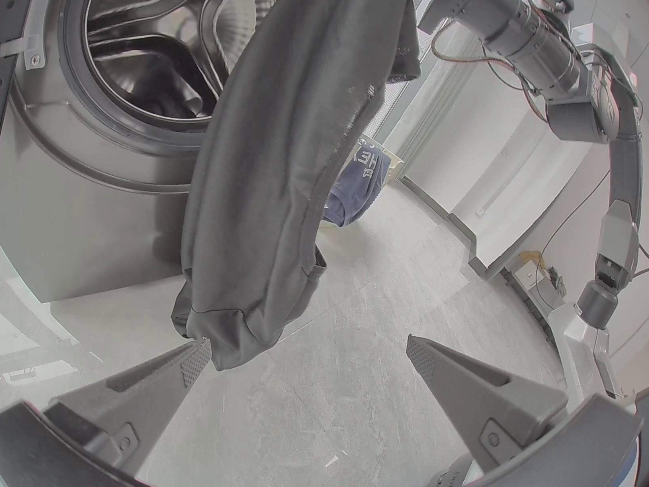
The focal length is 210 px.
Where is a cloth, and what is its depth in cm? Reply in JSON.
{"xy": [357, 188], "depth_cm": 61.0}
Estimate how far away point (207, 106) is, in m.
0.447
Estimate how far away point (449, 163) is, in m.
1.624
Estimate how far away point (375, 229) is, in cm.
109.0
